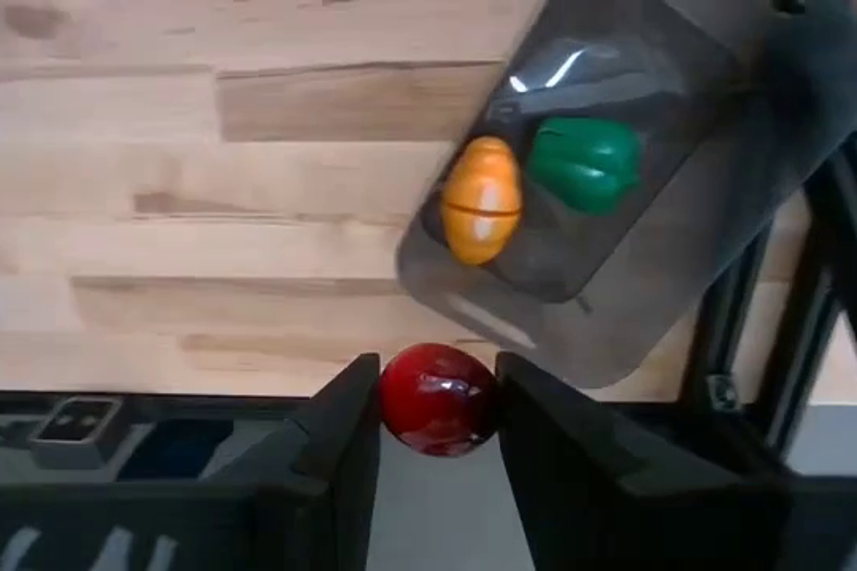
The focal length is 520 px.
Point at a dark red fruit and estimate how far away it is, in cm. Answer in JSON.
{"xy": [437, 398], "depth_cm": 9.4}
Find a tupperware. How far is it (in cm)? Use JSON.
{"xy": [672, 208], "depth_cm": 31.6}
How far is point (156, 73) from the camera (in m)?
0.296
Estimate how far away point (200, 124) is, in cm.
30.7
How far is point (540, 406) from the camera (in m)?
0.078
